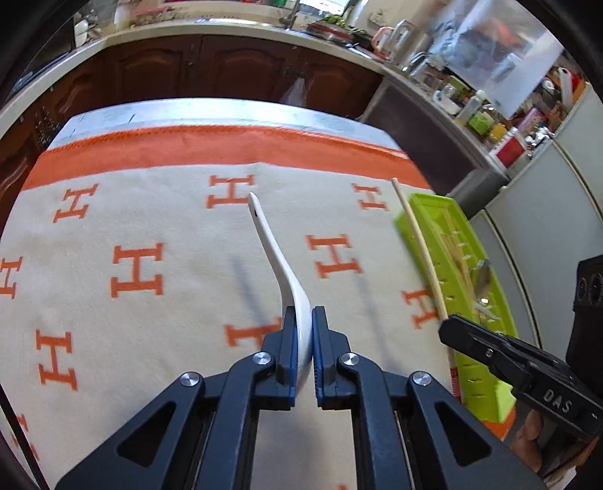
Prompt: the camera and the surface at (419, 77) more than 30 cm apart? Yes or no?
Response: Yes

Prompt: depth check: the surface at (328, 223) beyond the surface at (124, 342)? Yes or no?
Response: Yes

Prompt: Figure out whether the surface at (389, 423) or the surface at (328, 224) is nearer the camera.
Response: The surface at (389, 423)

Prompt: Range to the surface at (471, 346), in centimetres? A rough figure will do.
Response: 10 cm

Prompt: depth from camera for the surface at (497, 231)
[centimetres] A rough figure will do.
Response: 48 cm

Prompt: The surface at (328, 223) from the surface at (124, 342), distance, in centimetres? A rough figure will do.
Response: 21 cm

